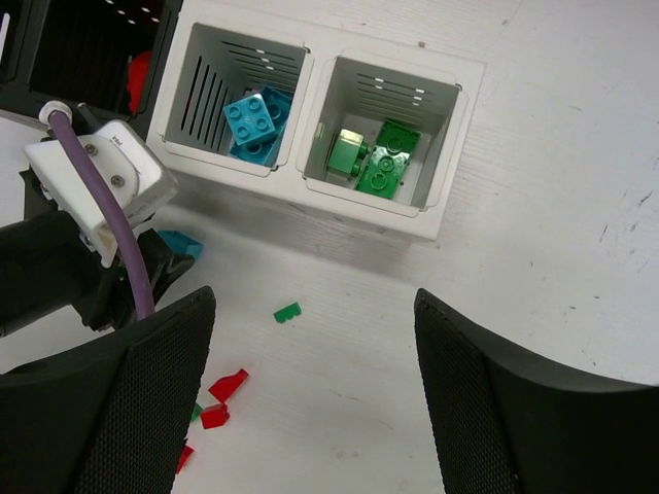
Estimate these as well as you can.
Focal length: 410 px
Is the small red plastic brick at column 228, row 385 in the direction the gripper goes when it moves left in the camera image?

yes

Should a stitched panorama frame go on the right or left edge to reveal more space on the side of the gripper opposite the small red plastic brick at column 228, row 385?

right

